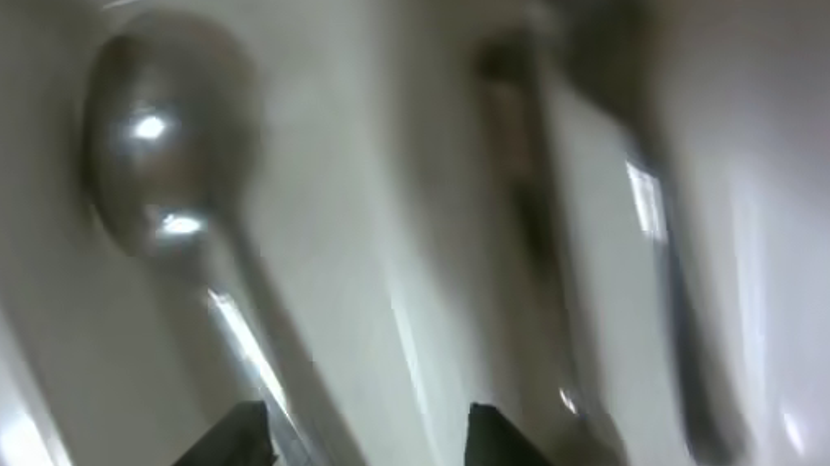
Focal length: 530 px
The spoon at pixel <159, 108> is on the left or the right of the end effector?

Left

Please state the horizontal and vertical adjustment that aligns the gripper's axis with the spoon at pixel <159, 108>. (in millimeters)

Left by 50 mm and up by 45 mm

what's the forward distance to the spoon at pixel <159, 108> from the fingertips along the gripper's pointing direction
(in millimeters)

61 mm

